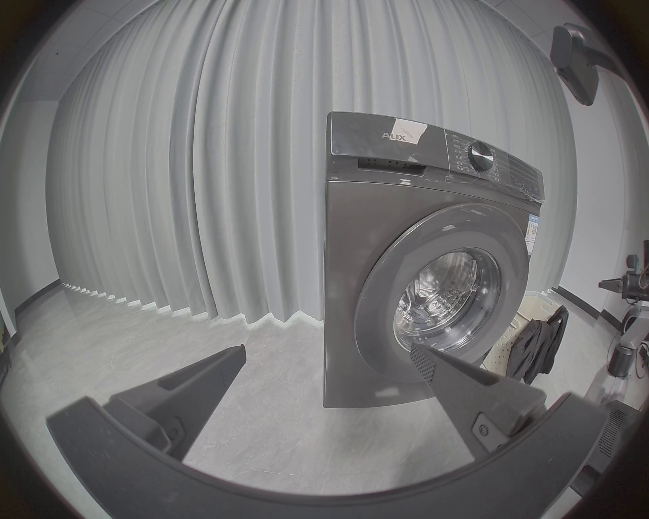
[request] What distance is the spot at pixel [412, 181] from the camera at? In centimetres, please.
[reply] 27 cm
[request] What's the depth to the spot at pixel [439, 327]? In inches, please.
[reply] 18 in
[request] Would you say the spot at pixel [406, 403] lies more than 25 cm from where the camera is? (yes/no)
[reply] yes
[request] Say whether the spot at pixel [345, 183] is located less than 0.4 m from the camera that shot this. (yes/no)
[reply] yes
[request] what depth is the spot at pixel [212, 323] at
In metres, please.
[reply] 0.93 m
